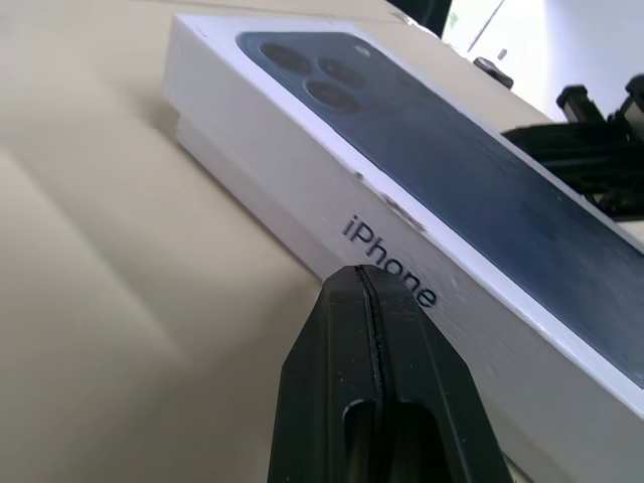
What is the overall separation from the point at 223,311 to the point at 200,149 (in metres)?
0.058

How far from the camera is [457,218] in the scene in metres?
0.097

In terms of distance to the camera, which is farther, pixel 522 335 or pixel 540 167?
pixel 540 167

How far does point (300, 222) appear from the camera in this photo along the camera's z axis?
0.376 ft

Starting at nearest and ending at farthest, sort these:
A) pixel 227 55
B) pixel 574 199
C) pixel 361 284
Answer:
pixel 361 284
pixel 227 55
pixel 574 199

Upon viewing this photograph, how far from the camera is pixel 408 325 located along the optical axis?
0.221ft

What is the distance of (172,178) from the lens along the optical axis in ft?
0.413

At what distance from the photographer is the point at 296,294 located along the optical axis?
0.376ft

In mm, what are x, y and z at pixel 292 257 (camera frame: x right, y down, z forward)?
(-10, 5, 125)

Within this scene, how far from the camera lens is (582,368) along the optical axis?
80 mm

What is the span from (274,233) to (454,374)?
7.6cm

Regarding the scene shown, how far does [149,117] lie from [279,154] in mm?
66

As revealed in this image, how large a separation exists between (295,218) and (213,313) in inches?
1.32

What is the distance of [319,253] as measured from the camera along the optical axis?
114 mm

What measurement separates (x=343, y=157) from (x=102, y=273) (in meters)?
0.068

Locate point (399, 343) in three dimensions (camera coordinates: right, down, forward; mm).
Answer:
(12, 17, 64)

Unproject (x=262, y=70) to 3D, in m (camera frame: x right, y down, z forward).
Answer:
(-0.017, -0.047, 0.108)

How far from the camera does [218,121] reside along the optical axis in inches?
4.52

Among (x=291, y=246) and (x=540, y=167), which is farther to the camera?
(x=540, y=167)

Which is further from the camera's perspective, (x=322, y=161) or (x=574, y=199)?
(x=574, y=199)

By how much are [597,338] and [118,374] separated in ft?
0.351

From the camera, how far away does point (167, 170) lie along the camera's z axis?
0.127m

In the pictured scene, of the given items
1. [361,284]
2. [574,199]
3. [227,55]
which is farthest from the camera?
[574,199]
